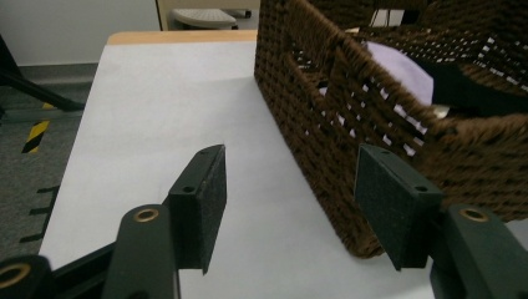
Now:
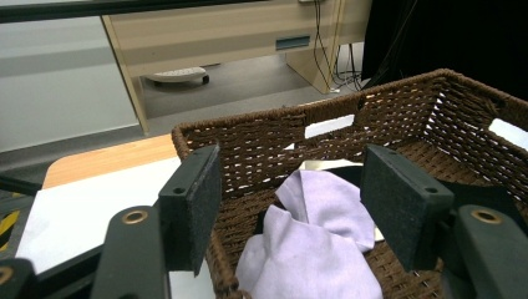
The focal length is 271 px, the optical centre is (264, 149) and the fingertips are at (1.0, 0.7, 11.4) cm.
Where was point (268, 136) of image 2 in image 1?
[339, 9]
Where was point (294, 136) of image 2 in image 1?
[362, 17]
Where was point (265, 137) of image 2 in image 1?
[337, 10]
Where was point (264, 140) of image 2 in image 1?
[335, 12]
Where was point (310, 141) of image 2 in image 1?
[374, 30]
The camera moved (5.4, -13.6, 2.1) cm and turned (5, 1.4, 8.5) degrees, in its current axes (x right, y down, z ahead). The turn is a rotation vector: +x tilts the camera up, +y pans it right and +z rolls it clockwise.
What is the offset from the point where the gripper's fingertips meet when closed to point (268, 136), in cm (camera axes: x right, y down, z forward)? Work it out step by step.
Match in image 1: (339, 9)
Lens distortion: small
Corrected for the turn = (339, 9) rotated by (-5, -1.4, -8.5) degrees = (310, 30)
Parallax in y = 30 - 136 = -106 px
Pixels from centre = 30 - 149 = -119 px
Depth = (focal length × move down - pixels from centre × move ahead) / parallax = (271 × (-13.6) - (-119) × 2.1) / (-106) = (-3685.6 - (-249.9)) / (-106) = -3435.7 / (-106) = 32.4 cm
Right of the camera = (x - centre x) × depth / focal length = (268 - 264) × 32.4 / 271 = 0.5 cm
Down from the camera = (y - centre y) × depth / focal length = (136 - 149) × 32.4 / 271 = -1.6 cm
From the fingertips = (right, down, depth) - fingertips = (0.5, -1.6, 32.4) - (1.0, 0.7, 11.4) = (-0.5, -2.3, 21.0) cm
If I closed now, would that point be between the fingertips? no
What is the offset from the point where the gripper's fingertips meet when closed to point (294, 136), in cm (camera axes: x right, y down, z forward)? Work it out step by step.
Match in image 1: (362, 17)
Lens distortion: small
Corrected for the turn = (362, 17) rotated by (-5, -1.4, -8.5) degrees = (333, 34)
Parallax in y = 34 - 136 = -102 px
Pixels from centre = 34 - 149 = -115 px
Depth = (focal length × move down - pixels from centre × move ahead) / parallax = (271 × (-13.6) - (-115) × 2.1) / (-102) = (-3685.6 - (-241.5)) / (-102) = -3444.1 / (-102) = 33.8 cm
Right of the camera = (x - centre x) × depth / focal length = (294 - 264) × 33.8 / 271 = 3.7 cm
Down from the camera = (y - centre y) × depth / focal length = (136 - 149) × 33.8 / 271 = -1.6 cm
From the fingertips = (right, down, depth) - fingertips = (3.7, -1.6, 33.8) - (1.0, 0.7, 11.4) = (2.7, -2.3, 22.4) cm
If I closed now, would that point be between the fingertips? no
